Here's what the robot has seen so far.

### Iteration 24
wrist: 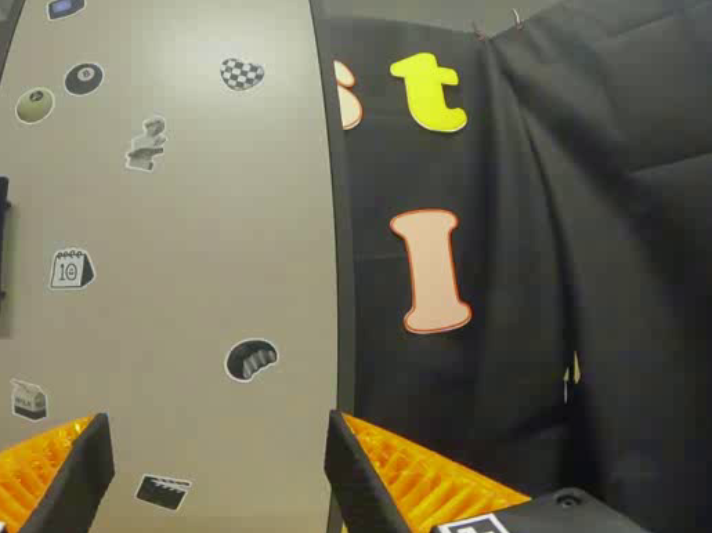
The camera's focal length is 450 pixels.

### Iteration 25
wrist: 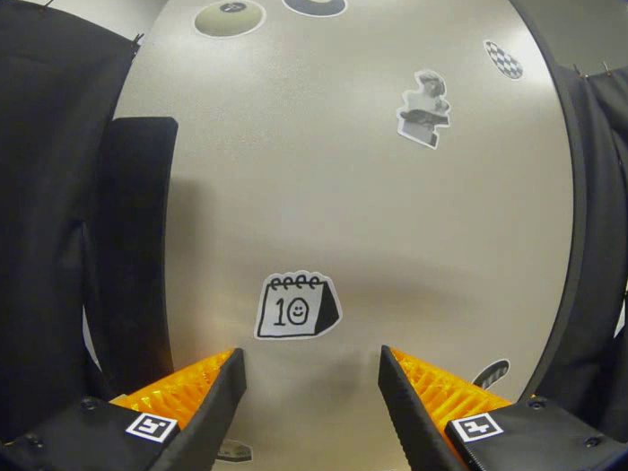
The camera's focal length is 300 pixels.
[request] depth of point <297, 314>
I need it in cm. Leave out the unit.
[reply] 14.9
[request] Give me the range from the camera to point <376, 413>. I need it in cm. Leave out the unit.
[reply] 16.1
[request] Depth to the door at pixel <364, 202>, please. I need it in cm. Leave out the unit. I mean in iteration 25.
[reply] 15.3
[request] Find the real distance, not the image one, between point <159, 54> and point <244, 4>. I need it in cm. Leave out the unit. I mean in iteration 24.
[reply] 12.5
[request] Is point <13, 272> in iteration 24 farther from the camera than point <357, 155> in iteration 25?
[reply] Yep.
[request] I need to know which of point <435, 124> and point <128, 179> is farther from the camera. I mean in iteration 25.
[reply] point <435, 124>
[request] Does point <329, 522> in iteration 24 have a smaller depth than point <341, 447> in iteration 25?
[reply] Nope.
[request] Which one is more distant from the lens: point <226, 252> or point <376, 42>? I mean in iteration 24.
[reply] point <376, 42>
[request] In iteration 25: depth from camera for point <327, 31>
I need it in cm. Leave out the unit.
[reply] 14.3
